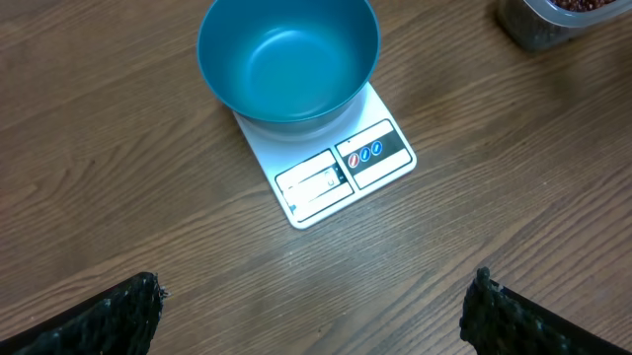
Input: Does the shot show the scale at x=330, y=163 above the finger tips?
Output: Yes.
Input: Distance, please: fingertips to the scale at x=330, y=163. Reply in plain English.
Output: From the fingertips, the distance to the scale at x=330, y=163 comes to 255 millimeters.
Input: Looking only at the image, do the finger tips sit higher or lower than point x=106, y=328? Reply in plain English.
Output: In the image, the finger tips appear higher than point x=106, y=328.
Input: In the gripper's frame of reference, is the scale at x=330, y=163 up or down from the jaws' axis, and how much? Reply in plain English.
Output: The up/down offset of the scale at x=330, y=163 from the tool axis, in the gripper's frame, is 65 millimeters down.
